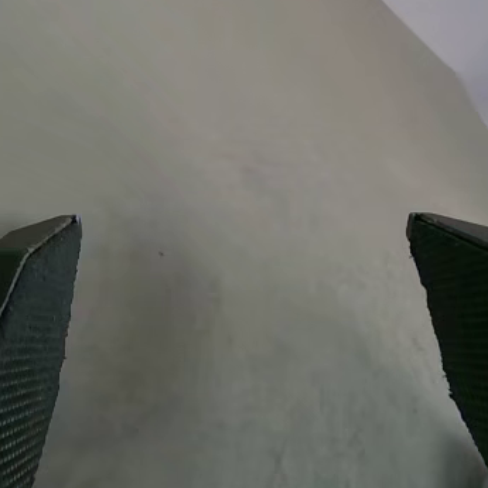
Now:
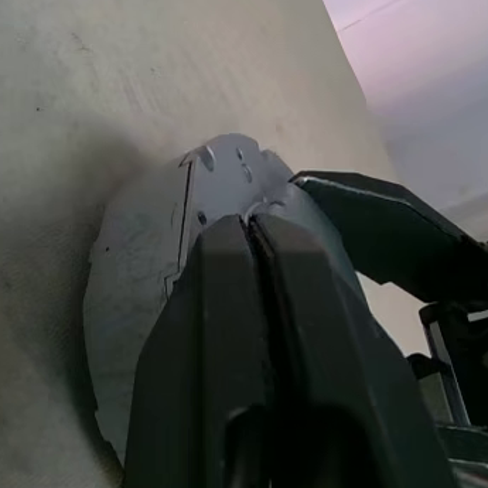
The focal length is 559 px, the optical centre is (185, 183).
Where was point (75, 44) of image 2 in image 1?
[397, 341]
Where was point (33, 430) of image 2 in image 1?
out of view
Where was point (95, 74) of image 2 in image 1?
[411, 363]
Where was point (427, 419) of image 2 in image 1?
on the gripper
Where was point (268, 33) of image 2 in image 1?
out of view
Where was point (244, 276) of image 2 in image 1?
on the gripper
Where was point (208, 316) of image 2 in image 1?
on the gripper
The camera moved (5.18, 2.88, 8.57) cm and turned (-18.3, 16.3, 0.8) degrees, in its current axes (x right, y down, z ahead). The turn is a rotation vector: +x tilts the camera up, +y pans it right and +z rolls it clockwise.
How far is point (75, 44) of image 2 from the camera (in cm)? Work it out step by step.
In image 1: (397, 341)
Lens distortion: small
With the camera's turn undone = (397, 341) rotated by (18.3, -16.3, -0.8) degrees = (224, 152)
Parallax in x = 224 - 75 = 149 px
Pixels from centre = 224 - 185 = 39 px
Depth = (focal length * move right - pixels from centre * move ahead) / parallax = (559 * 5.18 - 39 * 8.57) / 149 = (2895.62 - 334.23) / 149 = 2561.39 / 149 = 17.2 cm
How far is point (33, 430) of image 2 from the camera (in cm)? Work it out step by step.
In image 1: out of view, so can't triangulate
Depth ~ 10.6 cm
